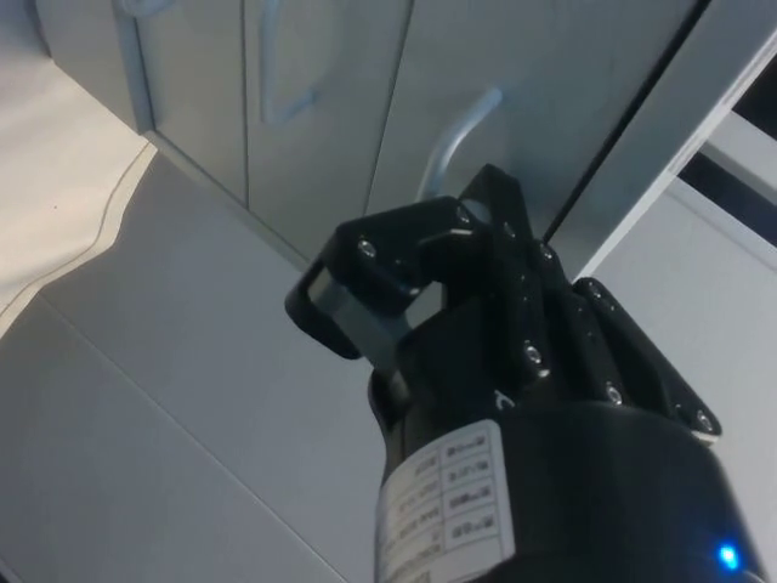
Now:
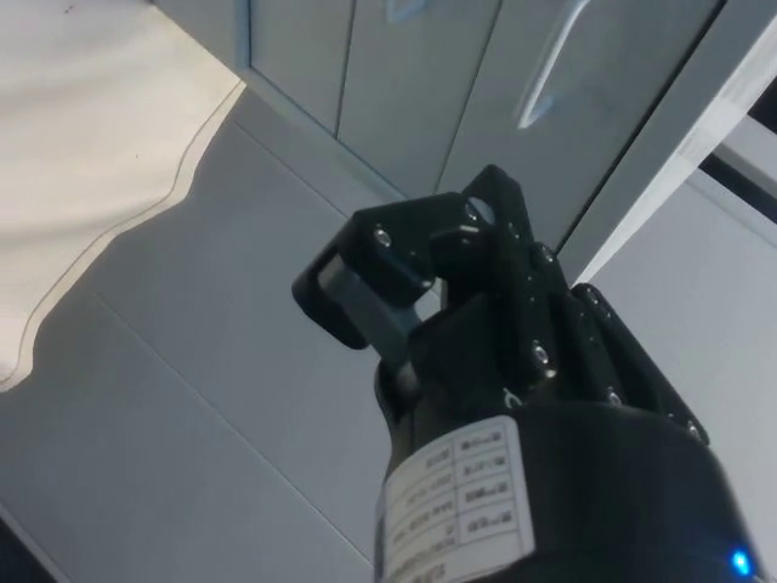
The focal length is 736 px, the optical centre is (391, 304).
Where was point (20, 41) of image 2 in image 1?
out of view
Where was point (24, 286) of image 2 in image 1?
out of view
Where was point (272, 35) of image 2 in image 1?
[171, 103]
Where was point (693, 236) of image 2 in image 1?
[672, 247]
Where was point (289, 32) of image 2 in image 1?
[186, 102]
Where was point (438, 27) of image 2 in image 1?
[329, 123]
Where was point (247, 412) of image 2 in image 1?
[216, 430]
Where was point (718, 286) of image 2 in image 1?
[697, 299]
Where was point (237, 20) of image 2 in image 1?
[132, 86]
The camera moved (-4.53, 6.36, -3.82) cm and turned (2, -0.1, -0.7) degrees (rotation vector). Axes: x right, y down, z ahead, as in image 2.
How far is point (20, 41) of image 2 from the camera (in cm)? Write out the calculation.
In image 1: out of view, so can't triangulate
Depth ≈ 44.6 cm
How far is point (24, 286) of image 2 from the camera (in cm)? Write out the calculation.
In image 1: out of view, so can't triangulate
Depth ≈ 60.4 cm
